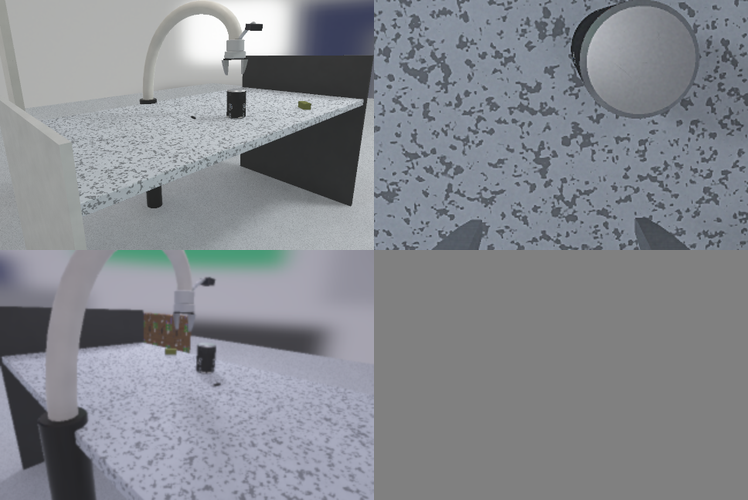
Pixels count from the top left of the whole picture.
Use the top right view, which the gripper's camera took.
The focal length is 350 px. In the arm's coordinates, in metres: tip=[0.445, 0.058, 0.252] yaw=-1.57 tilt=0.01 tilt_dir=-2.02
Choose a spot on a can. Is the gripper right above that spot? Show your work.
Can: at (635, 58)
Where the gripper would land: (555, 130)
Error right in the image ≈ 0.050 m
Error up in the image ≈ 0.079 m
Image right, in the arm's axes = (cos(yaw), sin(yaw)) = (cos(-1.57), sin(-1.57)) = (0.001, -1.000)
Image up, in the arm's axes = (-sin(yaw), cos(yaw)) = (1.000, 0.001)
Move = error right · image right + error up · image up = 0.050 · (0.001, -1.000) + 0.079 · (1.000, 0.001) = (0.079, -0.050) m
Target = tip + move = (0.445, 0.058) + (0.079, -0.050) = (0.524, 0.008) m
Distance to move = √(0.079² + (-0.050)²) = 0.093 m
Lined up (within 0.02 m)? 0.093 ≥ 0.02, so no
